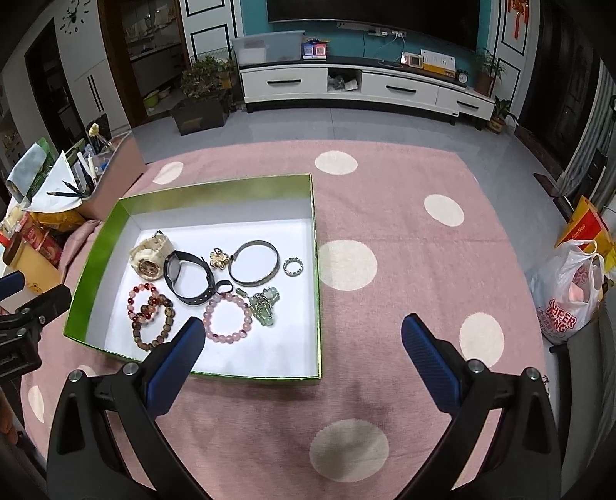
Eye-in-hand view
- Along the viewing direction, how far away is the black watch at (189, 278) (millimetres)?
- I'd say 262 millimeters.
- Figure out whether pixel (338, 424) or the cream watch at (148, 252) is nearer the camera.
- Pretty sure it's pixel (338, 424).
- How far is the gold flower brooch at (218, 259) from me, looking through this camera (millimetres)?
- The gold flower brooch at (218, 259) sits about 262 millimeters away.
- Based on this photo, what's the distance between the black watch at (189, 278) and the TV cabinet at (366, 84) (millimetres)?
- Roughly 1698 millimeters.
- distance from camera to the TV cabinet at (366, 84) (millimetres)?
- 1327 millimeters, roughly.
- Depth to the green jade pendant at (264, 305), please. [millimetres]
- I'd say 231 millimeters.
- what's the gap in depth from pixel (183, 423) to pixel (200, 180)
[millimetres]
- Estimated 210 millimeters.
